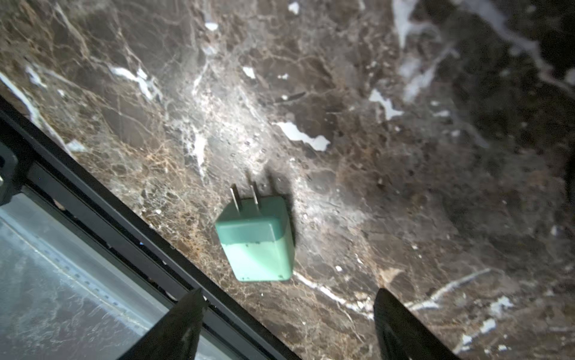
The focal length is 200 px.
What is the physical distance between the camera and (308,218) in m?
0.136

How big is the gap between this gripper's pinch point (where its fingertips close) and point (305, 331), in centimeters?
11.9

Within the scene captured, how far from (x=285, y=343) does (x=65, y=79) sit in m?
0.256

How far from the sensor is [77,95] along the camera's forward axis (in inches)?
5.01

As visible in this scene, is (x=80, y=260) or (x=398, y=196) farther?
(x=80, y=260)

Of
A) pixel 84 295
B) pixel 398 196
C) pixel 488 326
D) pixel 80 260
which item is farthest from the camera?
pixel 84 295

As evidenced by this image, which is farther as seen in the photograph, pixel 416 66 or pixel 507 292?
pixel 507 292

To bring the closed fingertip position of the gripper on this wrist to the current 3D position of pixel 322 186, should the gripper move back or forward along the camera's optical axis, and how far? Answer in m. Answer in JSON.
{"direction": "forward", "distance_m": 0.030}

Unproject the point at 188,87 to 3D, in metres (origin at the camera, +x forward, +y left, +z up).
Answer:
(0.114, 0.054, 0.050)

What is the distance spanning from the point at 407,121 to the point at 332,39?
0.053 meters

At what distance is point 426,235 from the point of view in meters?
0.128

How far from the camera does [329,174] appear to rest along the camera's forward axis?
0.121 metres

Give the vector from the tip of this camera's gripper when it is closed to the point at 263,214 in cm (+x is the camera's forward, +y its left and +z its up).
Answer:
(2.0, 1.3, 3.4)

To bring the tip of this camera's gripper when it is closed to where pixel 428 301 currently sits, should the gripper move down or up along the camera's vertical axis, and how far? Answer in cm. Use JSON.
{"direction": "down", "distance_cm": 3.1}

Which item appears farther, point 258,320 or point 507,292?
point 258,320

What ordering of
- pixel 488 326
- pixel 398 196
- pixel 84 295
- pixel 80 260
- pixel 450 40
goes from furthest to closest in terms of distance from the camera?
pixel 84 295 → pixel 80 260 → pixel 488 326 → pixel 398 196 → pixel 450 40

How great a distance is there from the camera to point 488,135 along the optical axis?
101 mm

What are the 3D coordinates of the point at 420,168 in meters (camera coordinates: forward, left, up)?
(0.112, -0.076, 0.007)

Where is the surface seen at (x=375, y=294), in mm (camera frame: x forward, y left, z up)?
(154, -69, -79)

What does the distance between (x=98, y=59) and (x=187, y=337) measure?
0.146 m

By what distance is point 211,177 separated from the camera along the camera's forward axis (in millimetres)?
136

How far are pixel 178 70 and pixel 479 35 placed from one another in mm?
145

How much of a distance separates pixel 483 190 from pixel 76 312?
14.92 inches

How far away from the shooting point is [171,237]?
0.164 meters

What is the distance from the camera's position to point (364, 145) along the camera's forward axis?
11.2 centimetres

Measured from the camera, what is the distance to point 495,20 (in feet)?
0.276

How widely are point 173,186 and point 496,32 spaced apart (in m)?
0.190
